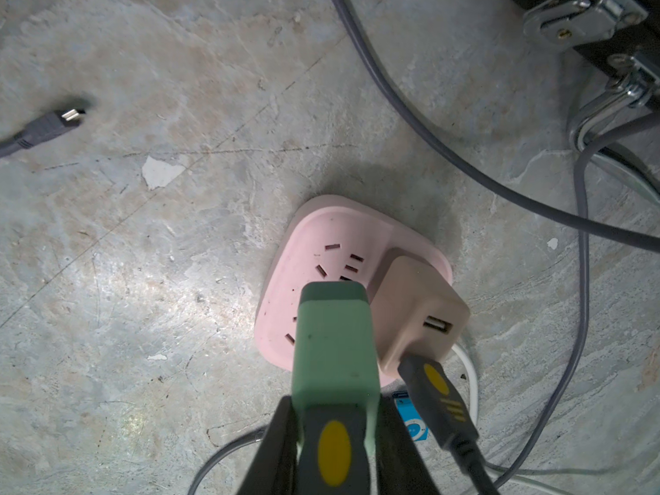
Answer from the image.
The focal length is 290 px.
### Which has the lower depth value, the surface at (91, 325) or the surface at (613, 306)?
The surface at (91, 325).

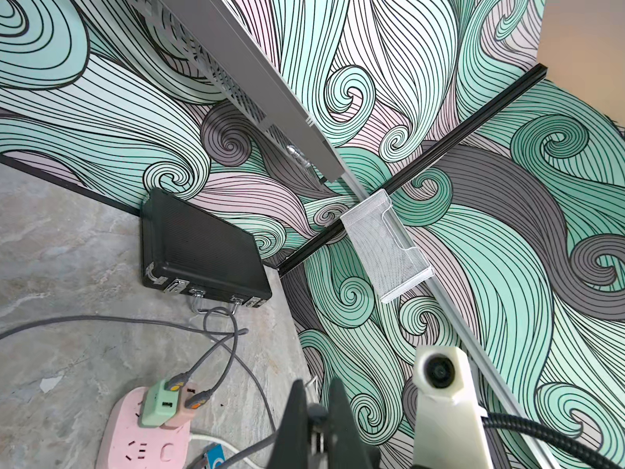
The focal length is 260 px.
### Which has the lower depth value, the surface at (178, 255) or the surface at (308, 298)?
The surface at (178, 255).

